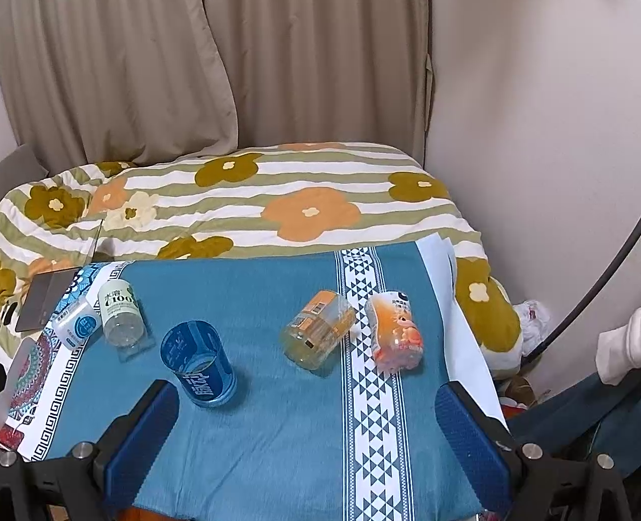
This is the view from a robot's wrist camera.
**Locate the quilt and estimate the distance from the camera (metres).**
(253,191), 1.03 m

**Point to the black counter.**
not in view

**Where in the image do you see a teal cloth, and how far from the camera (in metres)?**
(284,437), 0.29 m

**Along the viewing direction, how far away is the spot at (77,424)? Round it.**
0.27 m

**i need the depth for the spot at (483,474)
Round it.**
0.06 m

